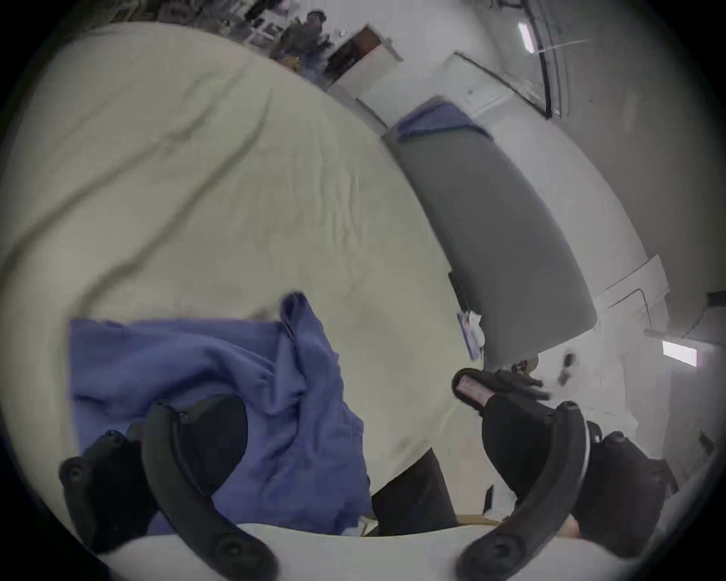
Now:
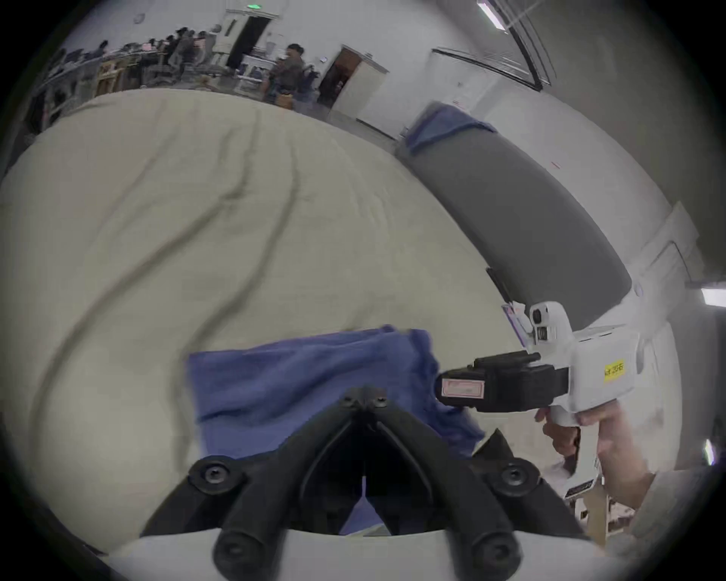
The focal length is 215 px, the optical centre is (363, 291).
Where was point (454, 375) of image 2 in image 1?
moved
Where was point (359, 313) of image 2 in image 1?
[282, 296]
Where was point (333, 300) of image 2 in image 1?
[252, 275]
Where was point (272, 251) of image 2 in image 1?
[195, 204]
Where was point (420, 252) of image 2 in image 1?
[379, 239]
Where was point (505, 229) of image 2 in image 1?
[477, 238]
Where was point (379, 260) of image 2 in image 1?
[327, 238]
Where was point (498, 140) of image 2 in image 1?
[493, 149]
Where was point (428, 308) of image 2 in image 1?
[373, 303]
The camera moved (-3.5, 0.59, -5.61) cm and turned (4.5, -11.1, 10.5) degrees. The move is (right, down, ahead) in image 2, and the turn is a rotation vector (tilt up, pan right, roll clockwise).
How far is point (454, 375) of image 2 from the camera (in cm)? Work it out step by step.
In image 1: it moved, so can't triangulate
Estimated depth ≈ 19.4 cm
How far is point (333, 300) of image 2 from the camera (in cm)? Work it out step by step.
In image 1: (252, 275)
Lens distortion: too large to triangulate
Estimated depth ≈ 28.3 cm
